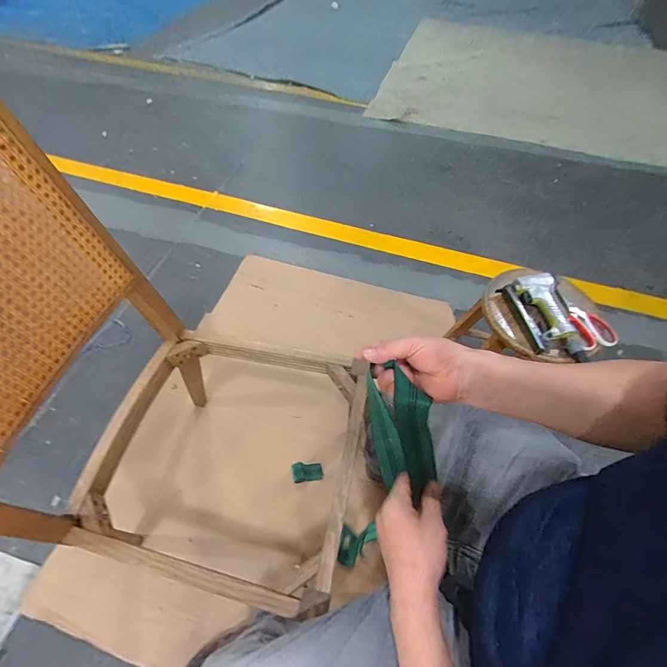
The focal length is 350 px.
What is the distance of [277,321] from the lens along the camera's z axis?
1.367 metres

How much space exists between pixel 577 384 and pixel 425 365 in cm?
16.4

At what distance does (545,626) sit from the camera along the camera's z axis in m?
0.281

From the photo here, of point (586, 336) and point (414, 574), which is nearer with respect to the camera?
point (414, 574)

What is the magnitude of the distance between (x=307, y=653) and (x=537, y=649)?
26.5cm

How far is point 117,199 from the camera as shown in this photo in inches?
64.90

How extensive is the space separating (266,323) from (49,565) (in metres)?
0.902

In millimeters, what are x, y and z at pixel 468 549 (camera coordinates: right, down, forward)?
(167, 266, 434)

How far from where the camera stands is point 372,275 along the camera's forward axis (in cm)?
149.2

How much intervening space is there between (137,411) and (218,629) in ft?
1.868

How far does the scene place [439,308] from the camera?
1.350 meters

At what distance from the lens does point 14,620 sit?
82.5 centimetres

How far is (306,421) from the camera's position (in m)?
1.105

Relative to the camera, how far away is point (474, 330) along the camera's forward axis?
3.699 ft

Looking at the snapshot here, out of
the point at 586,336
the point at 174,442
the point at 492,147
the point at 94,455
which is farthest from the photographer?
the point at 492,147

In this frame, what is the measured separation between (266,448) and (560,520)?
872 millimetres

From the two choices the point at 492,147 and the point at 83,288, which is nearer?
the point at 83,288

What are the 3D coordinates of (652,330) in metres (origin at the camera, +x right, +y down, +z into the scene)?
(1.187, -0.012, 1.307)

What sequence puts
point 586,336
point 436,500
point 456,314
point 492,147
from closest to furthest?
point 436,500 → point 586,336 → point 456,314 → point 492,147

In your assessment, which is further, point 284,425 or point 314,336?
point 314,336

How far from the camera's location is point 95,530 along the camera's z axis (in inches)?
22.50

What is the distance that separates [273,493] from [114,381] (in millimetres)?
667

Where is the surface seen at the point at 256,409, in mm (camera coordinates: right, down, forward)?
(-246, 242, 1126)
